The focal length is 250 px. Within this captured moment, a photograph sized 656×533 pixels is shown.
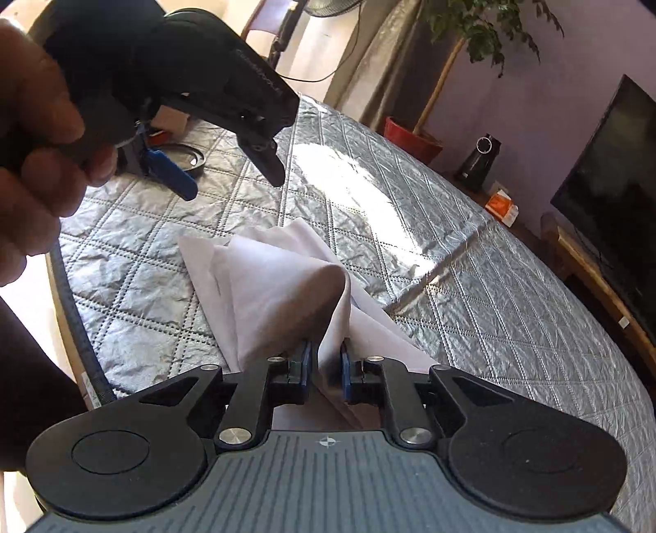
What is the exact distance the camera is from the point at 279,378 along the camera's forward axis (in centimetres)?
9.6

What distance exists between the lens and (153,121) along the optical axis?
0.916 feet

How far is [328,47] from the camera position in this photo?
102.2cm

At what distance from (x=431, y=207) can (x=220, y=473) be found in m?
0.45

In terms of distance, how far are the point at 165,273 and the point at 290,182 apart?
0.631ft

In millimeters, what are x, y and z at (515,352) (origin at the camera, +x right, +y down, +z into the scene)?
(197, 83, 260)

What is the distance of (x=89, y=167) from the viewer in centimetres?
8.5

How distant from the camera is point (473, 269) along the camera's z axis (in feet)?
1.14

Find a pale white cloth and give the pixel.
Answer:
[279, 279]

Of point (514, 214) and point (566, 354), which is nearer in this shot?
point (566, 354)

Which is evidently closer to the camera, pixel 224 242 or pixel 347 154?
pixel 224 242

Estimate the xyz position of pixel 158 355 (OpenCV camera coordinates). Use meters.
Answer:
(-0.096, 0.046, 0.146)

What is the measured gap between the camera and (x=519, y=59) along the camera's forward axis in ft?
2.91

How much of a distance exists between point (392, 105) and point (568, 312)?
1.16 meters

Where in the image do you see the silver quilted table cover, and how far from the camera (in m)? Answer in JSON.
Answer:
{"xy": [471, 311], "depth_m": 0.283}

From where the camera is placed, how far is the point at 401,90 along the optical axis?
4.228 feet

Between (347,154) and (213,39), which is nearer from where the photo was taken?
(213,39)

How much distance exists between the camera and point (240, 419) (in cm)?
6.6

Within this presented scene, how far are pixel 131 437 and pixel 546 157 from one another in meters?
1.54
